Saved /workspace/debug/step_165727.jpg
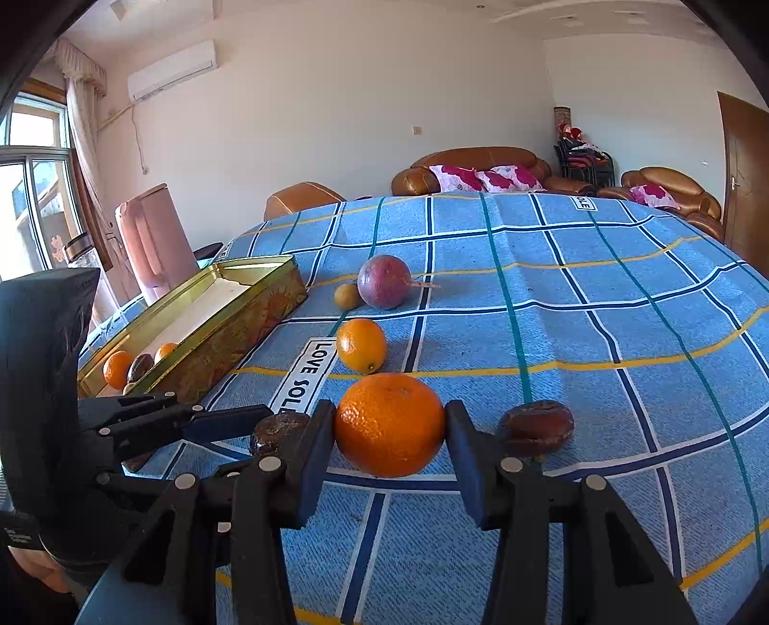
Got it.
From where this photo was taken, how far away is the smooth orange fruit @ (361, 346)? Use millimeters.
196
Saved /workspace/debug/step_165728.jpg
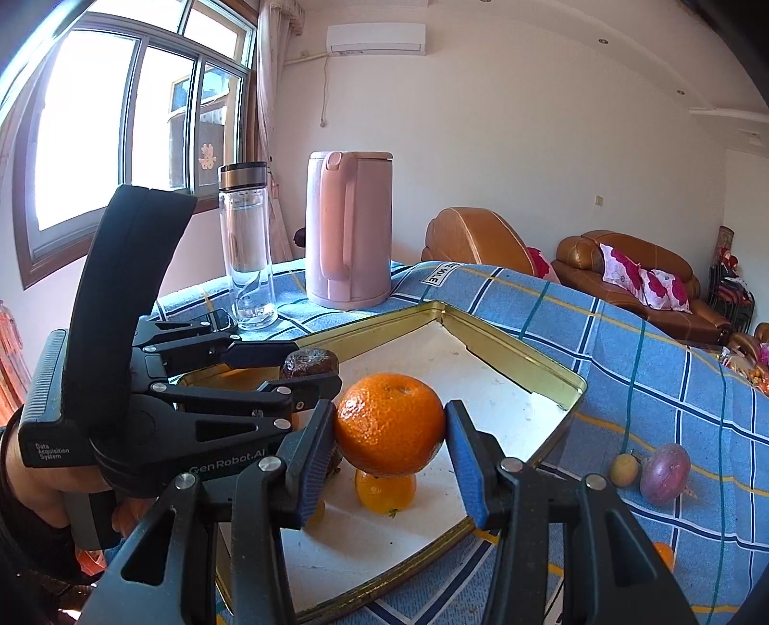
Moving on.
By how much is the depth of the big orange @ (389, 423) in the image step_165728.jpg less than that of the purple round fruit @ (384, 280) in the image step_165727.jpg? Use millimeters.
154
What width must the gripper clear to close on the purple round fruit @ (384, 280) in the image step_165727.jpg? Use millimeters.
49
